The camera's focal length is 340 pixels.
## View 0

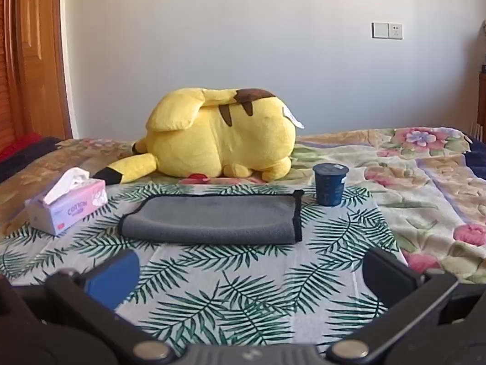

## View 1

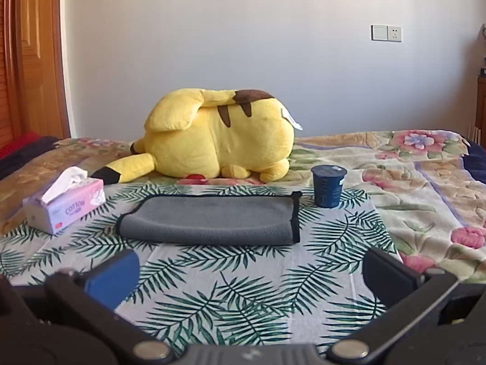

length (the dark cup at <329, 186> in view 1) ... 7.9 centimeters
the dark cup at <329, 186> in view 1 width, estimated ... 5.2 centimeters
